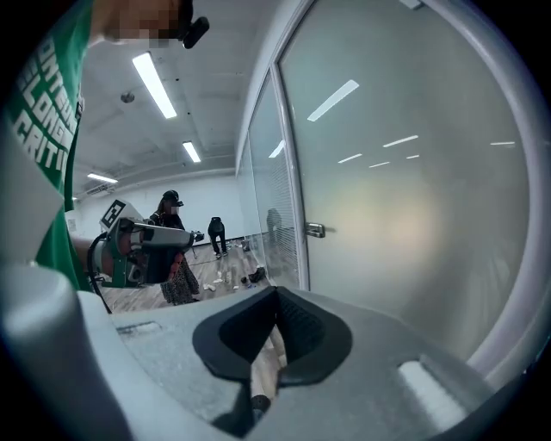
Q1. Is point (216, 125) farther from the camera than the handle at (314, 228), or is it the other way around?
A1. Point (216, 125).

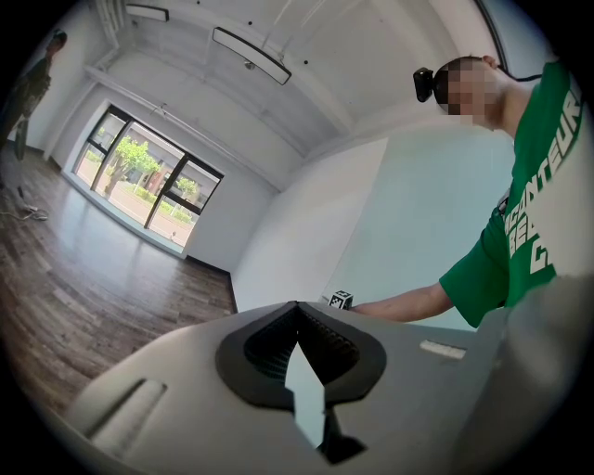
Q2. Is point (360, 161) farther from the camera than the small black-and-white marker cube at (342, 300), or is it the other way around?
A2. Point (360, 161).

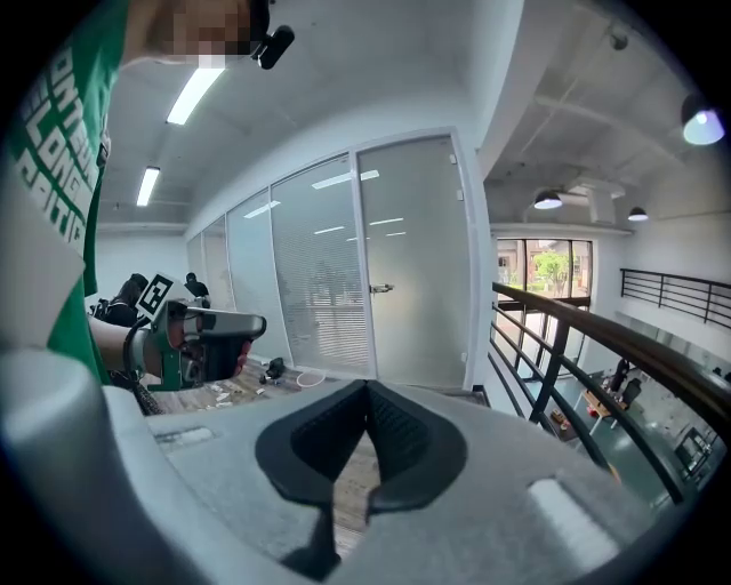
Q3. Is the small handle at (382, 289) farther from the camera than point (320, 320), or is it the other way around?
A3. Point (320, 320).

